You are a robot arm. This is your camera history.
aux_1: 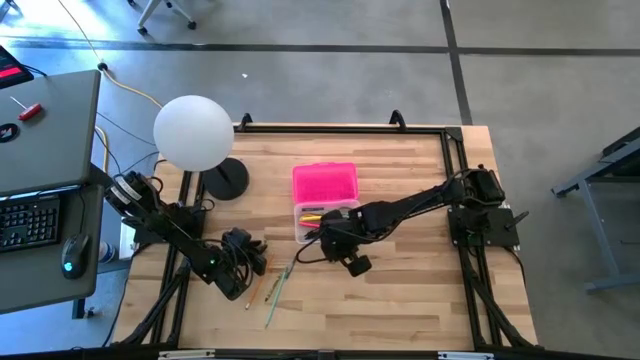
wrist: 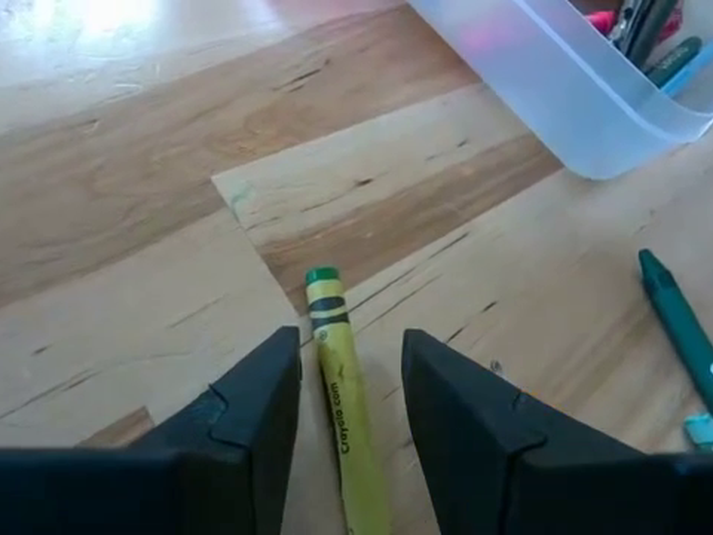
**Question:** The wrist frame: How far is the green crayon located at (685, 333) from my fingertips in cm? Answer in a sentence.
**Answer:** The green crayon located at (685, 333) lies roughly 9.2 cm from the fingertips.

